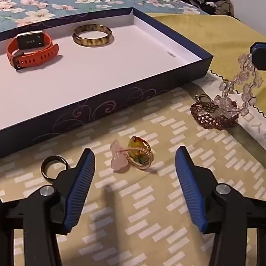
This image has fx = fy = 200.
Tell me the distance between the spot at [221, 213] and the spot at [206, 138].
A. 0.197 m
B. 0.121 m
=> B
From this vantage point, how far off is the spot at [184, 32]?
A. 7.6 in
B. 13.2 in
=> B
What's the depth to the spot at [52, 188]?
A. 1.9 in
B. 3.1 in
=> B
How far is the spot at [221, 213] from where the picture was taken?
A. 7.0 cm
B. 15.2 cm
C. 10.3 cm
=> A
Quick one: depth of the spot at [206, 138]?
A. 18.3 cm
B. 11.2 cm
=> A
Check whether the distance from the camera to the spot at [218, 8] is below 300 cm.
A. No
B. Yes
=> B
